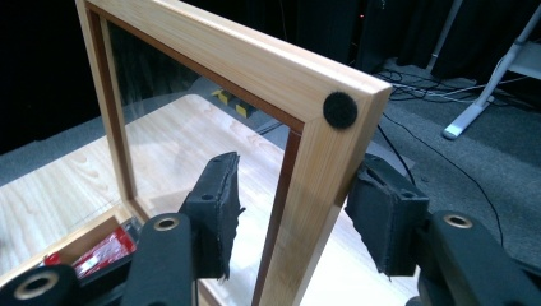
how much farther is the spot at pixel (89, 96) compared to the spot at pixel (479, 202) -> My estimate is 0.224 meters.
Could you figure out which of the spot at pixel (79, 236) and the spot at pixel (75, 38) is farther away? -> The spot at pixel (75, 38) lies farther out.
How much farther from the camera is the spot at pixel (479, 112) than the spot at pixel (337, 276)? -> The gap is 1.173 meters.
camera to the spot at pixel (54, 134) distance pls -> Depth: 1.338 meters.
What's the spatial distance between the spot at pixel (479, 112) and the spot at pixel (89, 96)? -> About 2.033 meters apart.
